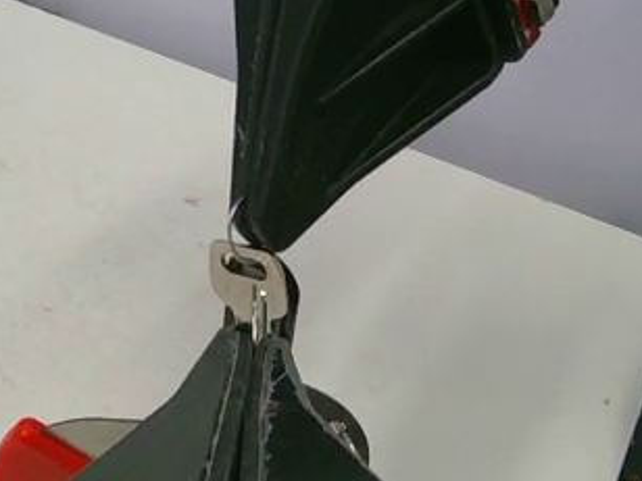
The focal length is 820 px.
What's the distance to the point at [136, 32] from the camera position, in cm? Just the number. 83.5
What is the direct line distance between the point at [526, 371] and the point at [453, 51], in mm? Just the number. 305
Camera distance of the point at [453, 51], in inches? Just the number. 8.4
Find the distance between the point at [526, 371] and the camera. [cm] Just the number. 47.9
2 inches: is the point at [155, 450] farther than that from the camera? Yes.
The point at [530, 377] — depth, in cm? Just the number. 47.6
